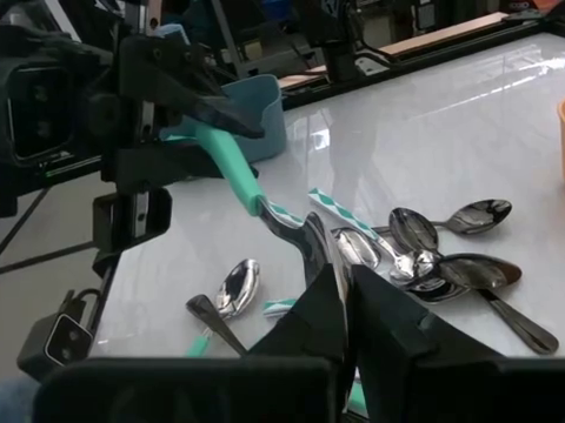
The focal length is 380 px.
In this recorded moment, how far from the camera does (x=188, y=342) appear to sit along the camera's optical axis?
13.04 inches

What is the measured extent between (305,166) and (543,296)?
0.312 m

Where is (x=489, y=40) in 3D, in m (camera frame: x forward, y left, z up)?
(0.639, -0.361, 0.300)

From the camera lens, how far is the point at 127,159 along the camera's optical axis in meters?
0.223

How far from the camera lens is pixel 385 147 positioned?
1.601 ft

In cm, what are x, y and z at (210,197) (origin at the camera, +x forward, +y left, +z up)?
(50.9, 9.5, 1.8)

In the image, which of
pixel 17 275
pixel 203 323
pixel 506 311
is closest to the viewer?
pixel 506 311

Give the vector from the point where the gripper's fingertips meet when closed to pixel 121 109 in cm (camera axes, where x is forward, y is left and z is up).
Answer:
(11.3, 10.9, 7.7)

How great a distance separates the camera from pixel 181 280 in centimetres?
39.8

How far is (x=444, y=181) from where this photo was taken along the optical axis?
0.405 m

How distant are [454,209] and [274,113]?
0.870 ft

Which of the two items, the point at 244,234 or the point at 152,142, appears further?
the point at 244,234

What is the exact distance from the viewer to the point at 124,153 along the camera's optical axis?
0.222m

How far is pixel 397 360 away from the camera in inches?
2.44

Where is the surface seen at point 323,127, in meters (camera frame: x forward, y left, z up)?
(0.578, -0.063, 0.128)

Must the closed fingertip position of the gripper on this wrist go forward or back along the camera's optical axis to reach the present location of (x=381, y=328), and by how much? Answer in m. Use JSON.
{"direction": "back", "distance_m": 0.038}

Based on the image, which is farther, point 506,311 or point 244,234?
point 244,234

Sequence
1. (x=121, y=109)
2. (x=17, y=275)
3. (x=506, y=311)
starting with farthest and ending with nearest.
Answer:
(x=17, y=275), (x=506, y=311), (x=121, y=109)

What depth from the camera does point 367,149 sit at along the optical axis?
19.47 inches

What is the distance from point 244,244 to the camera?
1.361 feet

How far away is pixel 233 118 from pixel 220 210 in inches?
11.08

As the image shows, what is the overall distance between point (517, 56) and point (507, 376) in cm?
70.5

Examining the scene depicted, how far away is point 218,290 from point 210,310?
0.100 feet

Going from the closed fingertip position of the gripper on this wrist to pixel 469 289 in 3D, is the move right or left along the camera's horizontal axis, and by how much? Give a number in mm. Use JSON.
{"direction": "right", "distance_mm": 124}

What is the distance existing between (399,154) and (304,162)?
12.6 centimetres

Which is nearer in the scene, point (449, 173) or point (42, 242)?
point (449, 173)

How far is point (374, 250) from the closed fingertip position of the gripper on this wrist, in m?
0.253
